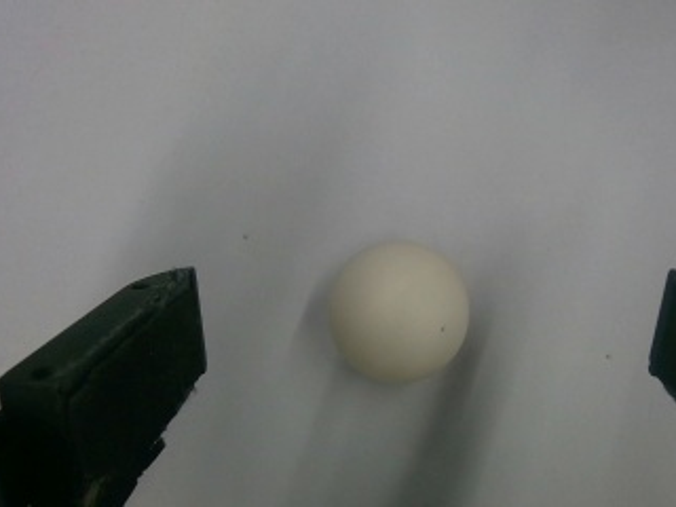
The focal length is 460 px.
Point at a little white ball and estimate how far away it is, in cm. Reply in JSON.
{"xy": [398, 311], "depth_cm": 11.2}
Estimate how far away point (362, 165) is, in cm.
16.1
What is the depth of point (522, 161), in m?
0.158
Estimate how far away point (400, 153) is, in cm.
16.1
